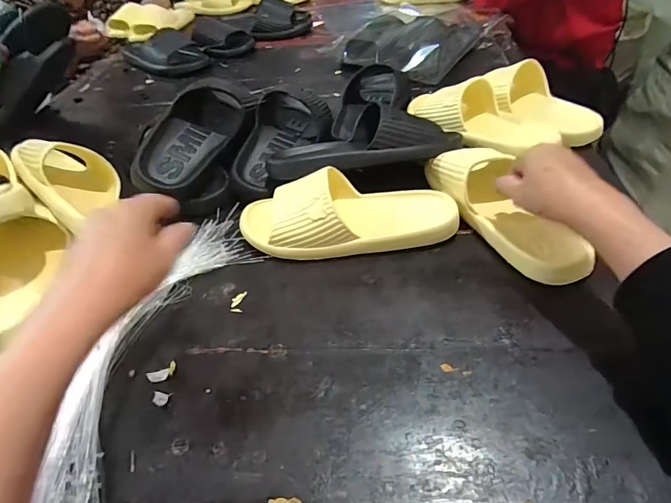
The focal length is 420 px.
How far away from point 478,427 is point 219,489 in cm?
20.1

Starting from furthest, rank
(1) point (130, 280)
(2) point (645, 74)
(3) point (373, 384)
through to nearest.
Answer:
1. (2) point (645, 74)
2. (3) point (373, 384)
3. (1) point (130, 280)

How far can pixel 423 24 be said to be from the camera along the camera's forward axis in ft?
2.715

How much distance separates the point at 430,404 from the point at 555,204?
0.668ft

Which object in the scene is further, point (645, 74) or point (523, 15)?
point (645, 74)

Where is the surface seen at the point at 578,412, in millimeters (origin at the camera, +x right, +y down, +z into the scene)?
(190, 126, 326)

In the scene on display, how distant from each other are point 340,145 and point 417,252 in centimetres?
18.1

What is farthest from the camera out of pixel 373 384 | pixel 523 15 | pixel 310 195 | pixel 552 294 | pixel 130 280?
pixel 523 15

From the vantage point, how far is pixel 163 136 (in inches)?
22.55

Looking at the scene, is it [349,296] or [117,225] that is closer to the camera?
[117,225]

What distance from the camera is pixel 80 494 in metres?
0.315

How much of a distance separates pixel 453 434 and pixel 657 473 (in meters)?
0.141

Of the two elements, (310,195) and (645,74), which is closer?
(310,195)

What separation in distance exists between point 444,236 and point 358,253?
97mm

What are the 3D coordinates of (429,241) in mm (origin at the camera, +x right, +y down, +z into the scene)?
(103, -11, 462)

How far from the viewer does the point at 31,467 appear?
0.740ft

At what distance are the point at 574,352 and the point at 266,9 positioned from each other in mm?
1175

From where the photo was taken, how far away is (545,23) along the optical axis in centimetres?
120.0

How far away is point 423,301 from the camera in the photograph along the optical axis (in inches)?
16.45

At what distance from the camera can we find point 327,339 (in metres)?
0.400

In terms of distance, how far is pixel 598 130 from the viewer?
593 millimetres

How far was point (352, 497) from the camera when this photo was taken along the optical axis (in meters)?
0.301

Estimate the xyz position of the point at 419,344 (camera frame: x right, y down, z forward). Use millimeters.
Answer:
(77, 85, 384)
